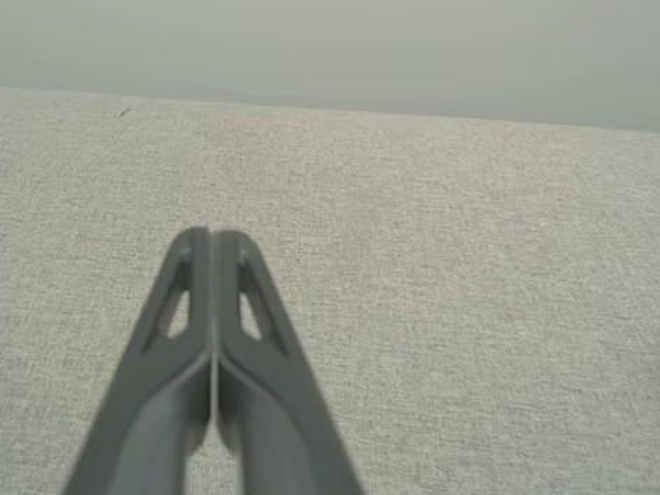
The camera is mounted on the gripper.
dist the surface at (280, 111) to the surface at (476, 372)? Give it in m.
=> approx 0.25 m
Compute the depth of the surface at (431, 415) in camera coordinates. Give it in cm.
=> It's 29 cm away.
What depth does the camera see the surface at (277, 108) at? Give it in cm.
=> Approximately 49 cm.
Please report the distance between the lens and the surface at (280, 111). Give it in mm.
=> The depth is 483 mm.
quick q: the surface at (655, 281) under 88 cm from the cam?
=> Yes.
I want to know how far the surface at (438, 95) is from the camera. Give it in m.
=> Roughly 0.70 m.
